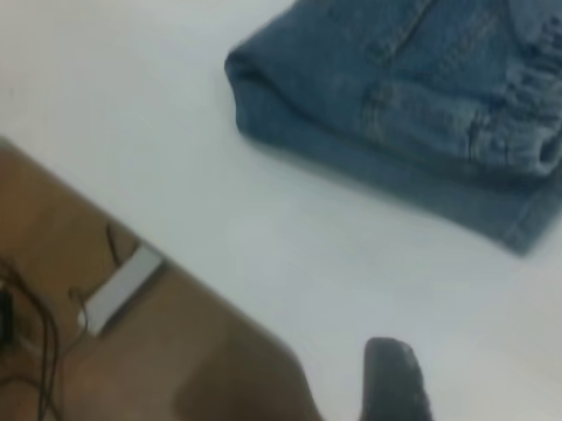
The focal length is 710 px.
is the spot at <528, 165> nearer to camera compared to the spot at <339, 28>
yes
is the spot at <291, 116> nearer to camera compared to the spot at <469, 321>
no
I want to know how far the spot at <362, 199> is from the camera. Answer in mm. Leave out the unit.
503
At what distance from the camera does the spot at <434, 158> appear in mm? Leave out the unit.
475
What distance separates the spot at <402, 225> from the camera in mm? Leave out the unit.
489
